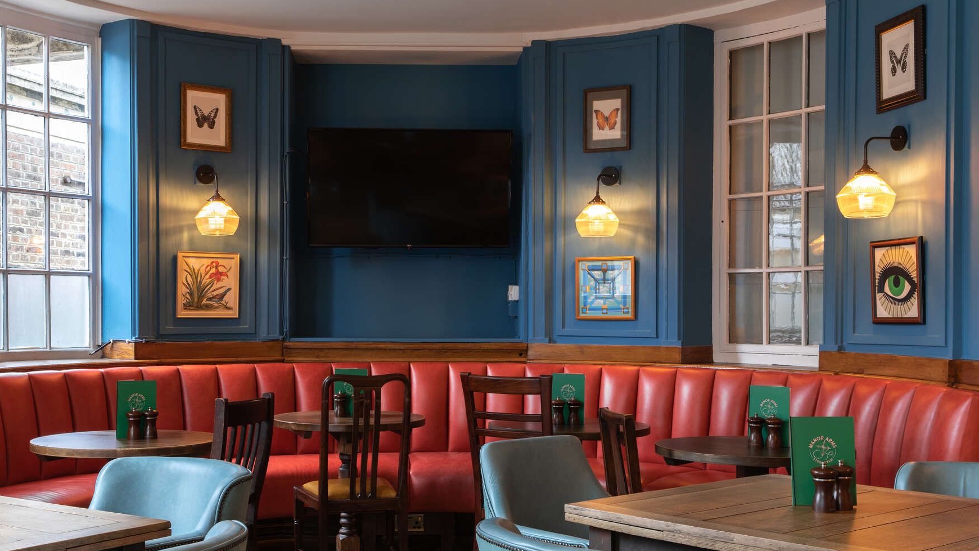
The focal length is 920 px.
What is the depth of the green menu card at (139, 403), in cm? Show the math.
Opposite edges: (124, 380), (124, 438)
True size ≈ 24.4 cm
Size in pixels = 438 − 380 = 58 px
Depth = focal length × true size ÷ size in pixels = 920 × 24.4 ÷ 58 = 387.0 cm
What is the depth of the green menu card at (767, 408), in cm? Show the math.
Opposite edges: (783, 386), (783, 446)
True size ≈ 25.3 cm
Size in pixels = 446 − 386 = 60 px
Depth = focal length × true size ÷ size in pixels = 920 × 25.3 ÷ 60 = 387.9 cm
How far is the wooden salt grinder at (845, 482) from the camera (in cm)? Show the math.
Opposite edges: (842, 460), (844, 511)
True size ≈ 12.0 cm
Size in pixels = √((844 − 842)² + (511 − 460)²) = 51 px
Depth = focal length × true size ÷ size in pixels = 920 × 12.0 ÷ 51 = 216.5 cm
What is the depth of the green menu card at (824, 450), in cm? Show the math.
Opposite edges: (810, 416), (810, 504)
True size ≈ 21.3 cm
Size in pixels = 504 − 416 = 88 px
Depth = focal length × true size ÷ size in pixels = 920 × 21.3 ÷ 88 = 222.7 cm
